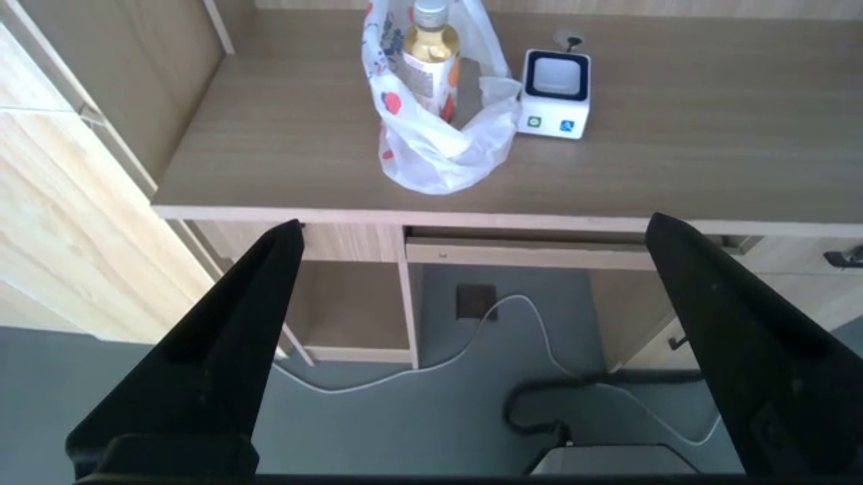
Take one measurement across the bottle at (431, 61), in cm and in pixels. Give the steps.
Physical size ~ 6.6 cm
Opposite edges: (405, 61), (459, 61)
Apparent size = 459 - 405 = 54 px
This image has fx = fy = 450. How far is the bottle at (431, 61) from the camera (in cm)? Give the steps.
Distance from the camera = focal length * physical size / apparent size = 450 * 6.6 / 54 = 55.0 cm
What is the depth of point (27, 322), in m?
1.107
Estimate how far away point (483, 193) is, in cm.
57.4
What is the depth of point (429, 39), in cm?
51.5
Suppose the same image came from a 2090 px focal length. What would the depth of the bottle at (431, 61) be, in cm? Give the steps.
Distance from the camera = focal length * physical size / apparent size = 2090 * 6.6 / 54 = 255.4 cm
